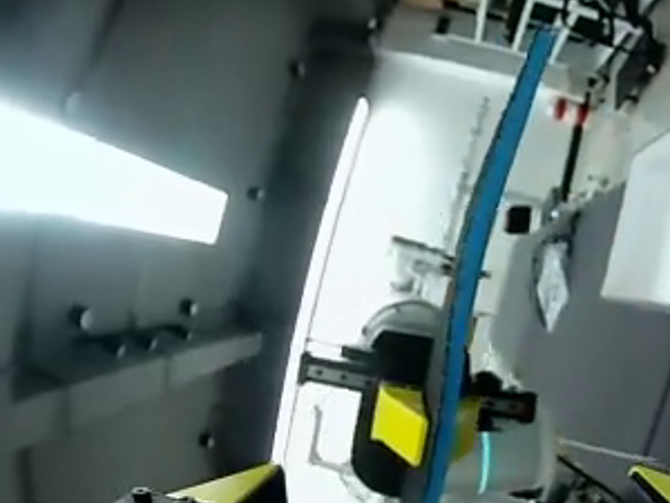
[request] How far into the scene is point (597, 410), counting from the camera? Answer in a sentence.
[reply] The depth of point (597, 410) is 84.8 centimeters.
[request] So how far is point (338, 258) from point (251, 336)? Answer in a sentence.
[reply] The real-world distance between point (338, 258) and point (251, 336) is approximately 123.3 centimeters.
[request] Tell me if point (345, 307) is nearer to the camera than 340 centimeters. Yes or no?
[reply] no
